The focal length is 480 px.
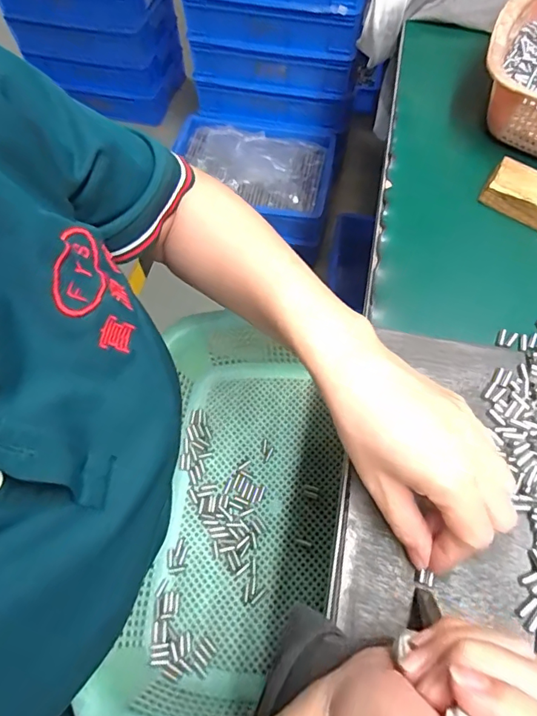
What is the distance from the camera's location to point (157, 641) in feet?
1.258

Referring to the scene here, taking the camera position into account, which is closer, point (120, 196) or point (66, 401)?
point (66, 401)

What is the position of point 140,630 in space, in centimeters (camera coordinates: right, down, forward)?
(-9.0, 19.5, 38.1)

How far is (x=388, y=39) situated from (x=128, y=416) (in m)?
0.535

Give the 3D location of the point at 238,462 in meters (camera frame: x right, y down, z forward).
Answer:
(-0.025, 0.091, 0.442)

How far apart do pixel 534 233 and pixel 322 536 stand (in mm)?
308

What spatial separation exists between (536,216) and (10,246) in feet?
1.204

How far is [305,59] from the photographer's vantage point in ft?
3.170

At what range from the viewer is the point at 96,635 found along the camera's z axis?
24.2 centimetres

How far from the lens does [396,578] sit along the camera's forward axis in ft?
0.882

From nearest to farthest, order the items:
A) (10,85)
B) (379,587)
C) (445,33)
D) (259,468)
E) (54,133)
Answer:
(10,85) < (54,133) < (379,587) < (259,468) < (445,33)

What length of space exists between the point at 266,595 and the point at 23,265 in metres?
0.309

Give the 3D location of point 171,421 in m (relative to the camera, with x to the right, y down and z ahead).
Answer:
(-0.053, 0.033, 0.275)

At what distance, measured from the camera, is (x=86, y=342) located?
0.242 metres

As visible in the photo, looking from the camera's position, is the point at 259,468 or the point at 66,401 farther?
the point at 259,468

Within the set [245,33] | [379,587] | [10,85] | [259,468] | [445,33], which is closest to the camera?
[10,85]

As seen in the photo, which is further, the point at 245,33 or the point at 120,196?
the point at 245,33

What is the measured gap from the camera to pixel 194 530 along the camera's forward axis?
421 mm

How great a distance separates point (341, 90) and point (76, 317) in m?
1.022

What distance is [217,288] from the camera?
32.3 centimetres

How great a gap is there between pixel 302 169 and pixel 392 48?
1.883 ft

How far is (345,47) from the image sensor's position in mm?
934

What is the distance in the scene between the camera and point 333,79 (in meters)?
1.000
